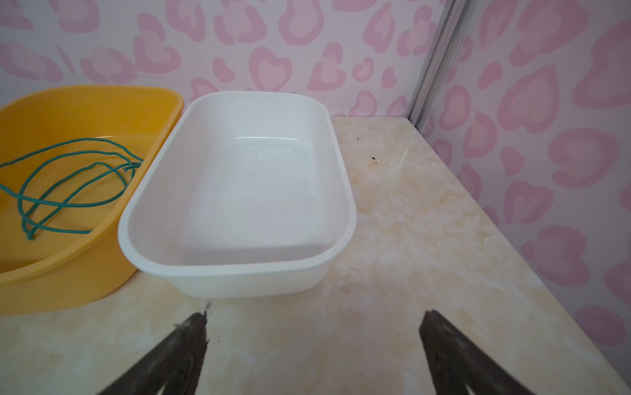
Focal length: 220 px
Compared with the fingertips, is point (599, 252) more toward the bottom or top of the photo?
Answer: top
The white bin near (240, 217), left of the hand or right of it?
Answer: left
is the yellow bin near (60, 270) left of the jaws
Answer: yep
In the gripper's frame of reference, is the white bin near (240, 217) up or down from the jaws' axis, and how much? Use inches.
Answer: down by 1.3 inches
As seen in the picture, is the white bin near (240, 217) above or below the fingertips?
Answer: above
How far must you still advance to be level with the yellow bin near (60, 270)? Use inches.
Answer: about 1.5 inches
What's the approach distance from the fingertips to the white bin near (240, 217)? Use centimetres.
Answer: about 14.0 centimetres
